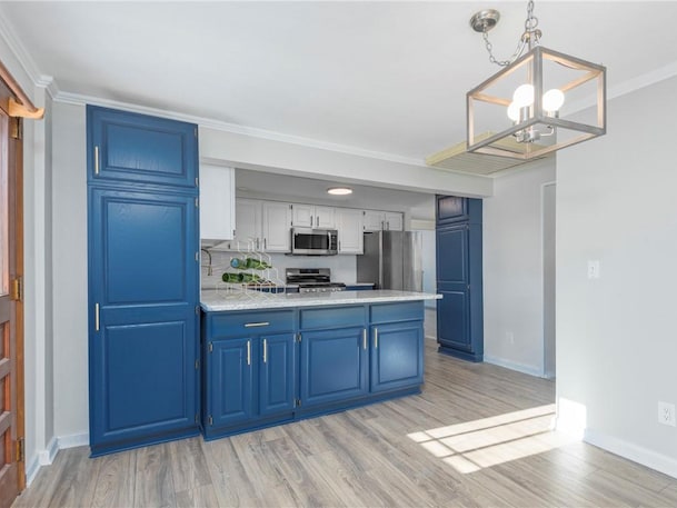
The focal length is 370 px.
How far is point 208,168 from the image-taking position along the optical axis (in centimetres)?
303

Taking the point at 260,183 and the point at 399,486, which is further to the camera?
the point at 260,183

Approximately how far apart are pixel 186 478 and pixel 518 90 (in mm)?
2486

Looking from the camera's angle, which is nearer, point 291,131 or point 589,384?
point 589,384

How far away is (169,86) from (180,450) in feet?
7.67

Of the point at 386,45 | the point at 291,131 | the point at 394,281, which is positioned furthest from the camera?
the point at 394,281

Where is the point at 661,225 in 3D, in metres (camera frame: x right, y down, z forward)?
(1.89, -0.17, 2.20)

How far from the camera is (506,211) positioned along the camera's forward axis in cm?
447

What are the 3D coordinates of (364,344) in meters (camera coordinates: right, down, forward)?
(0.22, 0.76, 3.16)

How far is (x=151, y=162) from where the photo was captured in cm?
251

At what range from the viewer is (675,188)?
2.15m

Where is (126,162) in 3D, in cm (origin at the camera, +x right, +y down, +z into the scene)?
(-139, -60, 244)

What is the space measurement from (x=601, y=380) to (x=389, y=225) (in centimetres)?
448

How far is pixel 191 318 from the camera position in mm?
2611

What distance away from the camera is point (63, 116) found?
8.10ft

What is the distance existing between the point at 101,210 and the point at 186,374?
47.8 inches

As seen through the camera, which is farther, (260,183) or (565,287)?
(260,183)

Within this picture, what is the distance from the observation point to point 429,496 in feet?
6.38

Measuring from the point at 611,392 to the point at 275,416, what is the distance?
228 centimetres

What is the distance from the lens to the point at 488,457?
92.3 inches

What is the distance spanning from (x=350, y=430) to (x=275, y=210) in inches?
143

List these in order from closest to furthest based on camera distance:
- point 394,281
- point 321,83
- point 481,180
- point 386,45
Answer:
1. point 386,45
2. point 321,83
3. point 481,180
4. point 394,281

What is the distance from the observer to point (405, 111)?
2.78 meters
